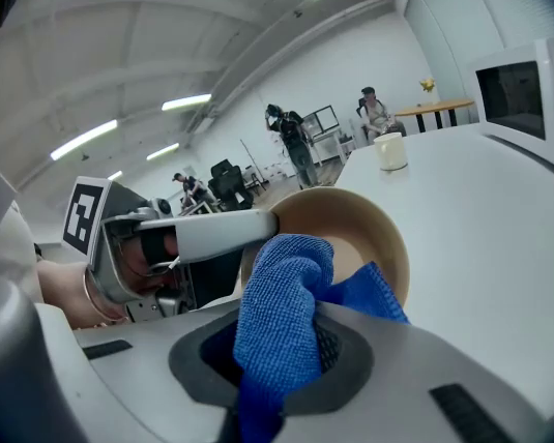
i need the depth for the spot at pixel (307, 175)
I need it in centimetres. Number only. 252.9
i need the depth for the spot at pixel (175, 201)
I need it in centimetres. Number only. 476.0
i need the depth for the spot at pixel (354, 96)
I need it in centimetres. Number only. 243.0
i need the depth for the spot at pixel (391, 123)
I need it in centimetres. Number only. 178.5
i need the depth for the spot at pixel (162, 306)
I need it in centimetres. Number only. 10.1
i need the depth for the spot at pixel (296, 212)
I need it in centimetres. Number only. 13.3
